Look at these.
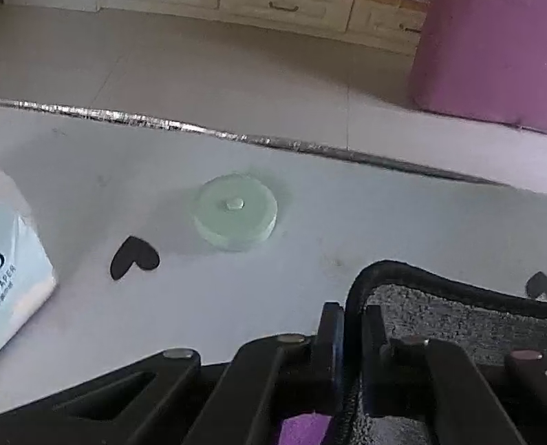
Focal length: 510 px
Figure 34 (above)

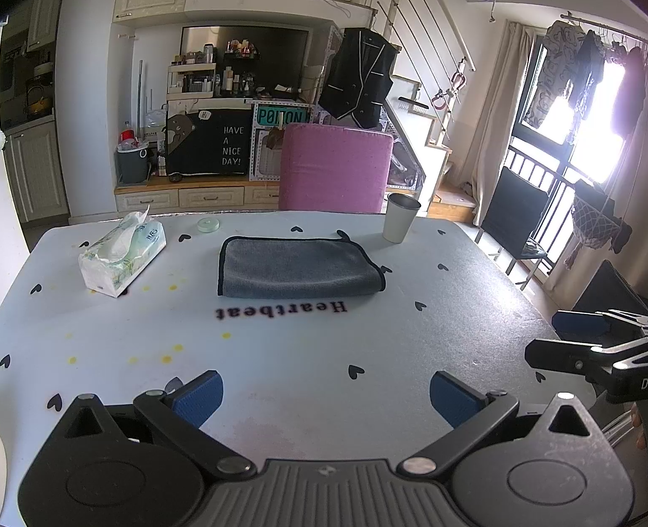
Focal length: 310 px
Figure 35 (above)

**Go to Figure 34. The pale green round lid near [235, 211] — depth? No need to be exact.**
1 ft.

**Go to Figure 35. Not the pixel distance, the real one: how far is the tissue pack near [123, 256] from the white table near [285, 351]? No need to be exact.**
1 ft.

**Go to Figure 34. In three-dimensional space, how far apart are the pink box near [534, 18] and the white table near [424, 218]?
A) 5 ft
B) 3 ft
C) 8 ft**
A

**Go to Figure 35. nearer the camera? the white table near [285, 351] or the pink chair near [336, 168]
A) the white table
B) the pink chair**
A

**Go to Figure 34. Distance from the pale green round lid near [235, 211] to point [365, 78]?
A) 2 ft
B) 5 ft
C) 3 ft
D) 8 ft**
B

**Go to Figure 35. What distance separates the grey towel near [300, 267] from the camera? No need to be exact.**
2 ft.

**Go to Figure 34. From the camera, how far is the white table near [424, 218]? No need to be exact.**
1 ft.

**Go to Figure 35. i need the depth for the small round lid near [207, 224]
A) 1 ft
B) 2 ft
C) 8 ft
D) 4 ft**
B

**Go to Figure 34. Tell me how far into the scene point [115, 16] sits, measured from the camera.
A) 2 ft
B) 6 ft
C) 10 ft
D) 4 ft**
B

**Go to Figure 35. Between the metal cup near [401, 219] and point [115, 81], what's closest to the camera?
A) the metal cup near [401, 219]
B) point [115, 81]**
A

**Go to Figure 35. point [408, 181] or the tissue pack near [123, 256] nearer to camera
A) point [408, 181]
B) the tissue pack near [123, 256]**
B

